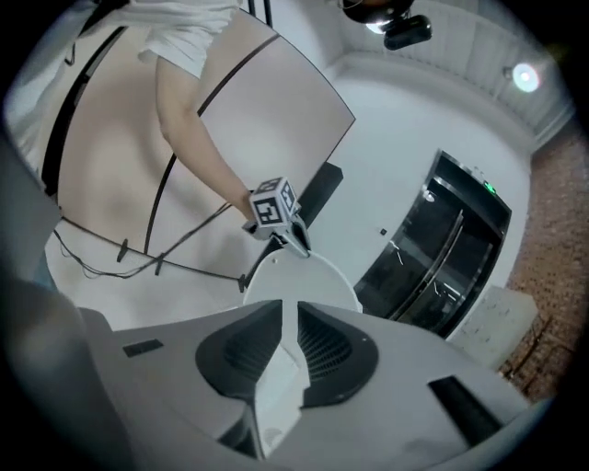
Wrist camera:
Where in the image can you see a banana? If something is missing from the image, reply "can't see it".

can't see it

